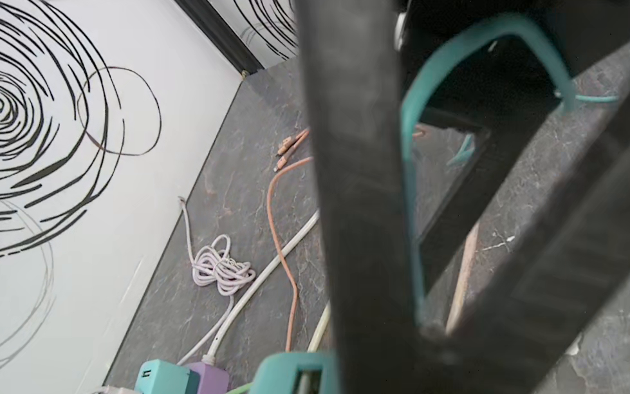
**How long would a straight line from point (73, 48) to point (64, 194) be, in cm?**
The direct distance between point (73, 48) and point (64, 194) works out to 18cm.

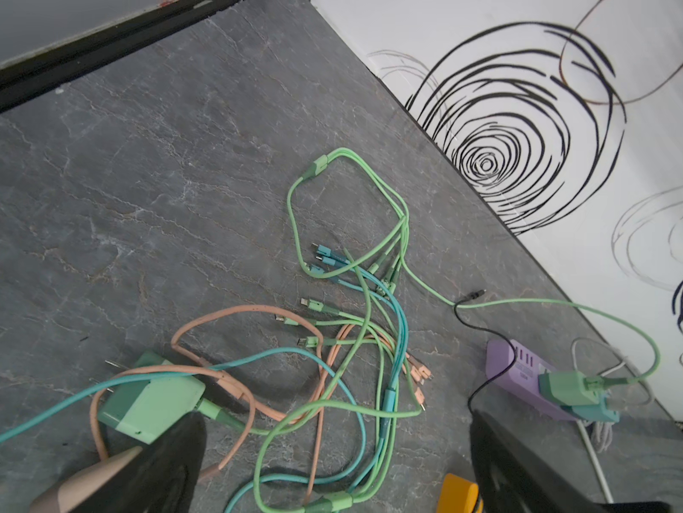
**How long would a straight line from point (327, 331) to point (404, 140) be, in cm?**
The direct distance between point (327, 331) and point (404, 140) works out to 29cm.

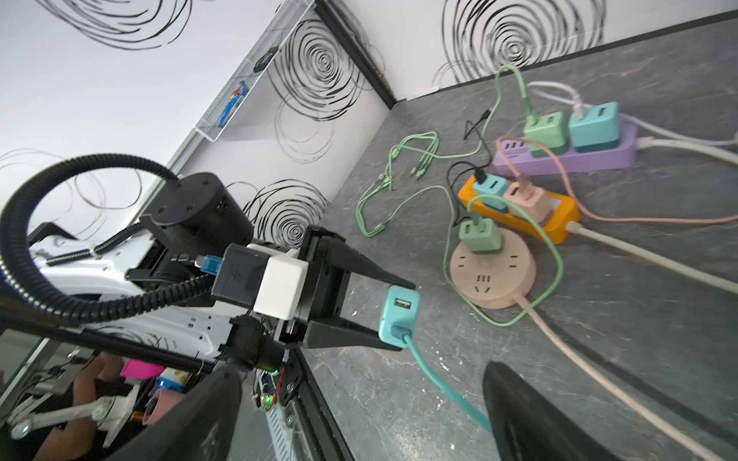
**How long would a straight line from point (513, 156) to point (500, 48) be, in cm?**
The direct distance between point (513, 156) and point (500, 48) works out to 32cm.

